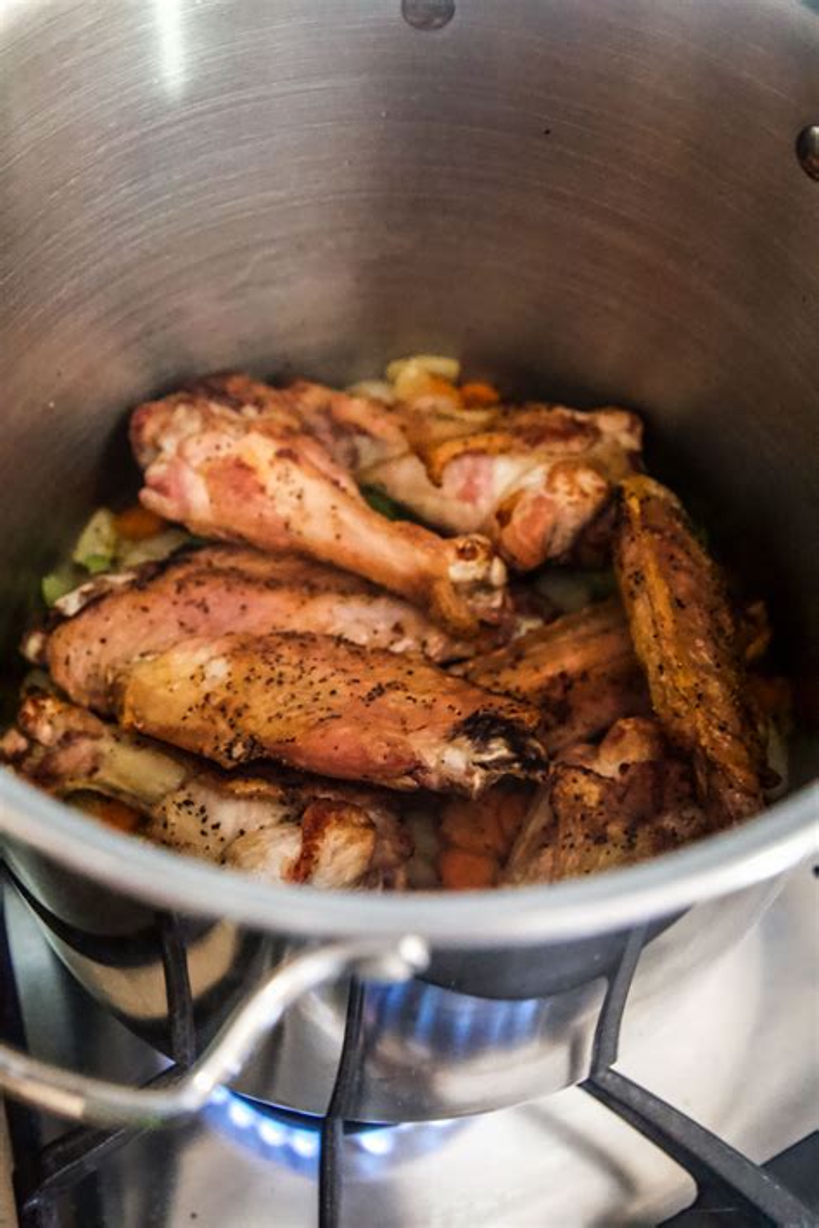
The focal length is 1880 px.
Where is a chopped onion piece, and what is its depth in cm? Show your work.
Position in the image: (425, 365)
Opposite edges: (387, 367), (460, 367)
Size in pixels = 460 - 387 = 73 px
Actual size ~ 2.7 cm
Distance from the camera = focal length * actual size / size in pixels = 1880 * 2.7 / 73 = 69.5 cm
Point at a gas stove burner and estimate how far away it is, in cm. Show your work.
Position in the image: (306, 1133)
Opposite edges: (209, 1123), (438, 1144)
Size in pixels = sqrt((438 - 209)**2 + (1144 - 1123)**2) = 230 px
Actual size ~ 6.8 cm
Distance from the camera = focal length * actual size / size in pixels = 1880 * 6.8 / 230 = 55.6 cm
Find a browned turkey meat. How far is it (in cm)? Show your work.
Position in the image: (218, 612)
Opposite edges: (28, 636), (463, 646)
Size in pixels = sqrt((463 - 28)**2 + (646 - 636)**2) = 435 px
Actual size ~ 14.5 cm
Distance from the camera = focal length * actual size / size in pixels = 1880 * 14.5 / 435 = 62.7 cm
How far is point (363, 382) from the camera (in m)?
0.713
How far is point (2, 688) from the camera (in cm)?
64.1
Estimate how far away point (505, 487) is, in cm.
64.6
